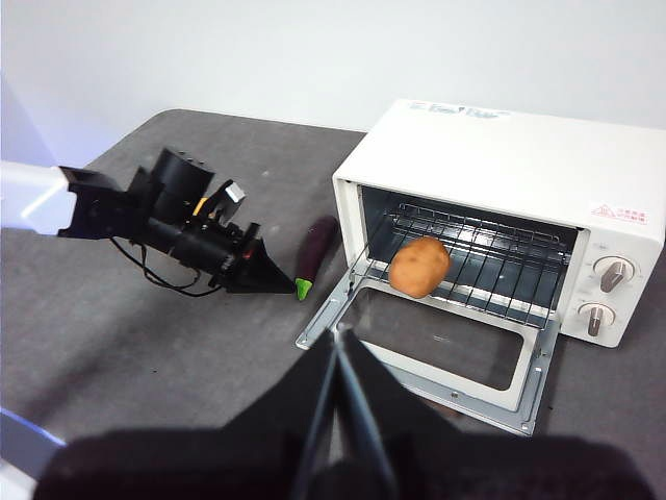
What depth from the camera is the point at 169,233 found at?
541mm

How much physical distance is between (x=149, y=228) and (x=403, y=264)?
29.4 cm

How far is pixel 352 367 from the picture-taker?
10.7 centimetres

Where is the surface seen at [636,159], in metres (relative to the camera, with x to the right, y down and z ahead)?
(0.334, -0.100, 0.534)

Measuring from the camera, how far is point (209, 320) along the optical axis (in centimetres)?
69.7

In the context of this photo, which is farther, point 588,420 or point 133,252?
point 133,252

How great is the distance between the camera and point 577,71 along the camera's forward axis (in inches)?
30.28

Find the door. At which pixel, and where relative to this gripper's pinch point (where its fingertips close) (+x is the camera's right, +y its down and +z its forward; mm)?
[437,349], offset (127, 105, 501)

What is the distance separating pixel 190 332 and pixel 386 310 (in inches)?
11.27

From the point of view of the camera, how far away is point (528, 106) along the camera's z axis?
84.1cm

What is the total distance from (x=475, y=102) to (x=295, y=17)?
0.38 meters

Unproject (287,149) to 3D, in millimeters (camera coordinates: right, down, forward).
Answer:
(-115, -213, 1006)

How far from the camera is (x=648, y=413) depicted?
534 mm

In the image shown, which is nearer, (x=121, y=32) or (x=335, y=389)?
(x=335, y=389)

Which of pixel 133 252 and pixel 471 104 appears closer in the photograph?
pixel 133 252

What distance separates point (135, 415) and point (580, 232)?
22.28 inches

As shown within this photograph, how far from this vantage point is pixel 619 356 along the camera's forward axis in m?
0.59

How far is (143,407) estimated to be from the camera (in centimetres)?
60.6
